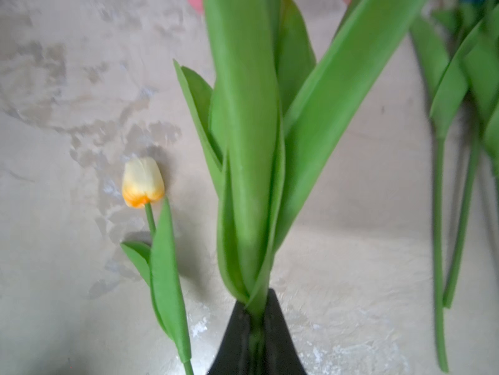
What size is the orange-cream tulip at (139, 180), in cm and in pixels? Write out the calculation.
True span ≈ 4.3 cm
Edges: (132, 159), (148, 202)
Span in the image = √((148 - 132)² + (202 - 159)²) = 46 px
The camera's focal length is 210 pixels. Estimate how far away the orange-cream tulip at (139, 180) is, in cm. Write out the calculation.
Depth = focal length · true span / span in the image = 210 · 4.3 / 46 = 19.6 cm
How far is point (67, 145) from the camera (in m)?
0.232
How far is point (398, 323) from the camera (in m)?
0.163
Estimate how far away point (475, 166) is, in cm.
17.3
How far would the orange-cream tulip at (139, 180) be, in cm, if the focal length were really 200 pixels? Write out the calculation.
Depth = focal length · true span / span in the image = 200 · 4.3 / 46 = 18.7 cm
